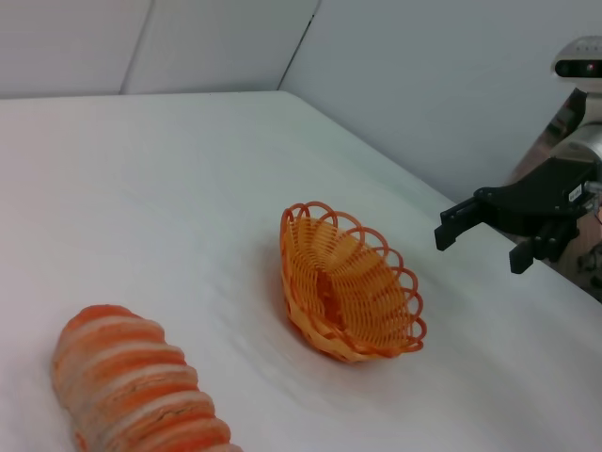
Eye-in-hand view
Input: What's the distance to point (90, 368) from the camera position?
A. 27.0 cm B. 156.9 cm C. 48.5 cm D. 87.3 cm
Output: A.
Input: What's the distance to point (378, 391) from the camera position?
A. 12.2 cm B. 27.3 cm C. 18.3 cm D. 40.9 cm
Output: D.
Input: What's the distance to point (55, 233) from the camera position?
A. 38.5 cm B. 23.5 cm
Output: A.
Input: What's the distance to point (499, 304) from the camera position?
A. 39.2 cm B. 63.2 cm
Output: B.
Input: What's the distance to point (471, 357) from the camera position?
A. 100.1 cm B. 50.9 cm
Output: B.
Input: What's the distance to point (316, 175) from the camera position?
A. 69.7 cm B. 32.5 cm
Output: A.
